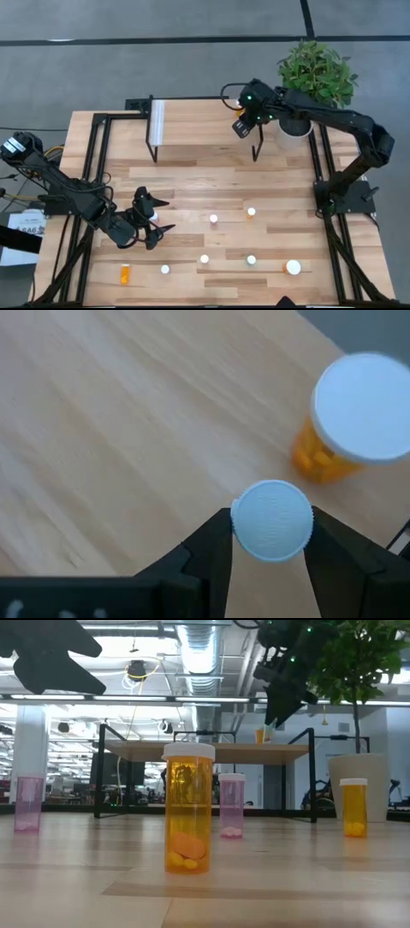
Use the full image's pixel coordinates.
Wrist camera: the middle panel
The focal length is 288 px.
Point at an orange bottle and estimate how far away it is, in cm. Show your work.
Position in the image: (354, 422)
Edge pixels: (336, 360), (372, 464)
Size in pixels = √((372 − 336)² + (464 − 360)²) = 110 px
Real size ≈ 4.2 cm
Depth = focal length × real size / size in pixels = 288 × 4.2 / 110 = 11.0 cm
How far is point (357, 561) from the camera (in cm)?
6.5
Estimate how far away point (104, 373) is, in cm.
18.2
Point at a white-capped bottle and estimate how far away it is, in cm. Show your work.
Position in the image: (371, 409)
Edge pixels: (337, 360), (371, 463)
Size in pixels = √((371 − 337)² + (463 − 360)²) = 108 px
Real size ≈ 4.3 cm
Depth = focal length × real size / size in pixels = 288 × 4.3 / 108 = 11.5 cm
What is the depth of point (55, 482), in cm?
16.6
